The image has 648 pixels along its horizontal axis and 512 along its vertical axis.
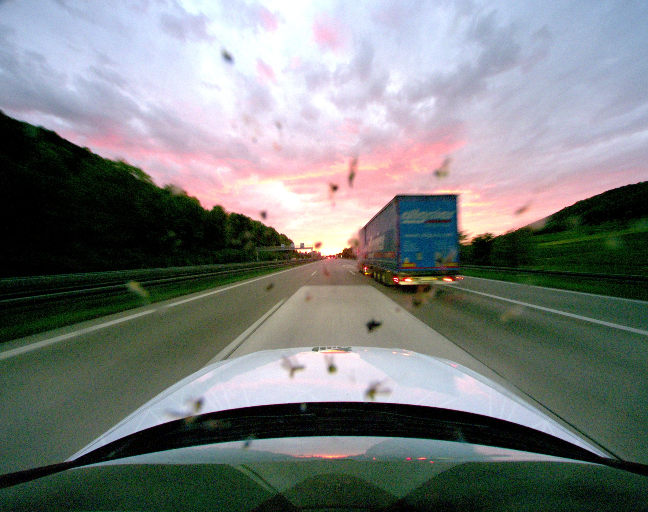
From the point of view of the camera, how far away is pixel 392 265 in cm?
1054

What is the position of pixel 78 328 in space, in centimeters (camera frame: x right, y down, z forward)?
(-551, 161, 534)

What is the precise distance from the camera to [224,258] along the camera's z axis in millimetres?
72236

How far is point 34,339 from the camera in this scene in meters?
4.68

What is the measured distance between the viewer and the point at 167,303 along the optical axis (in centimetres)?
825

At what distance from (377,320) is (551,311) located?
4.67 m

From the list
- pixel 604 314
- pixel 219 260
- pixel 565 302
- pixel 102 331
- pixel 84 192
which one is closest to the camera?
pixel 102 331

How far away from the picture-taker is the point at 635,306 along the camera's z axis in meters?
6.66

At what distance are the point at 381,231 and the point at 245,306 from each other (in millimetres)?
8056

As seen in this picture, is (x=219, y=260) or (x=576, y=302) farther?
(x=219, y=260)

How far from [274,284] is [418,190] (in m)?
8.99

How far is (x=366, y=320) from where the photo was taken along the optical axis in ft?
18.7

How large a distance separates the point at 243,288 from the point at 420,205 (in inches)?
352

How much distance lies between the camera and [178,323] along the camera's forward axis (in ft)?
18.5

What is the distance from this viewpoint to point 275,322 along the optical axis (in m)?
5.66

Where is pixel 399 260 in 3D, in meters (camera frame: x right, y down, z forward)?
(2.76, 0.24, 9.41)

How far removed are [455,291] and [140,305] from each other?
38.0 ft

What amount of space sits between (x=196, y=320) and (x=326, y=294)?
4.81 meters

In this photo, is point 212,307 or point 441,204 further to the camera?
point 441,204

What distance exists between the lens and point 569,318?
218 inches

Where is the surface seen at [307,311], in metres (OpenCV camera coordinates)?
(-0.59, 1.56, 6.73)

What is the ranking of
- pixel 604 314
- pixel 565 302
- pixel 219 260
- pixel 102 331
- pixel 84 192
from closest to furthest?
pixel 102 331 → pixel 604 314 → pixel 565 302 → pixel 84 192 → pixel 219 260

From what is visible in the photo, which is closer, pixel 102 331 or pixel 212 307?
pixel 102 331
